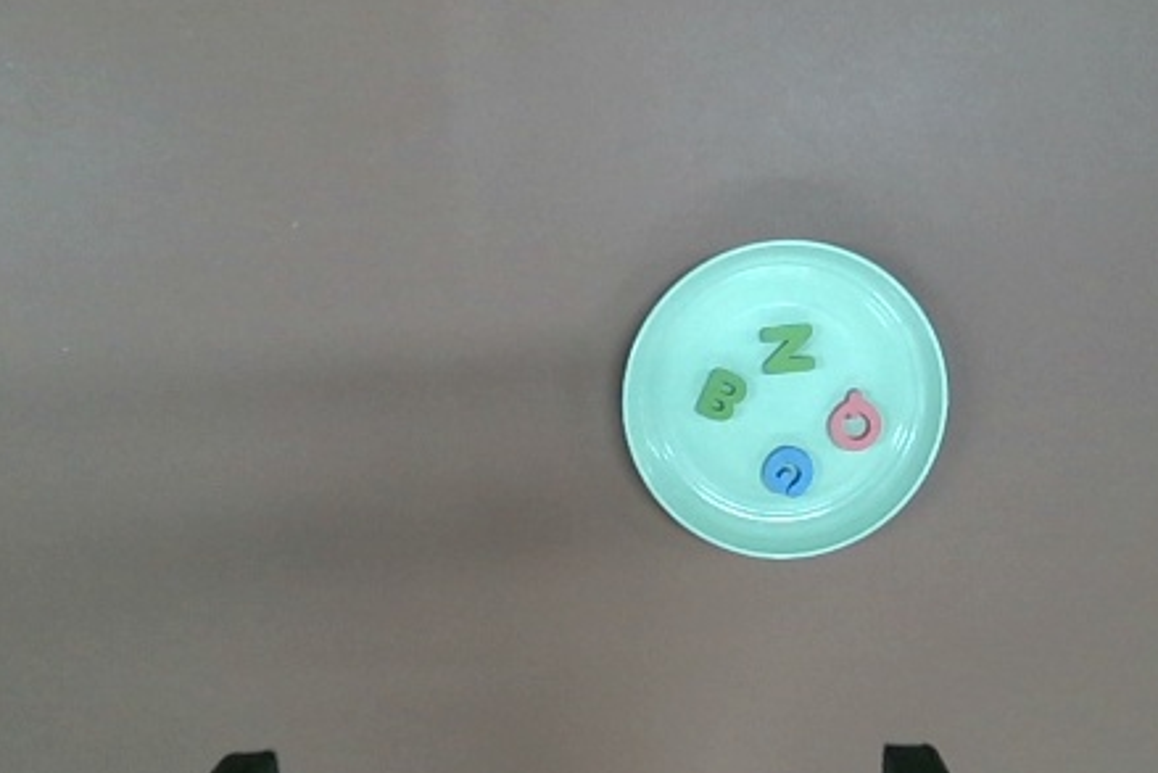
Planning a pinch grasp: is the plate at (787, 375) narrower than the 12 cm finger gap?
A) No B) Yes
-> A
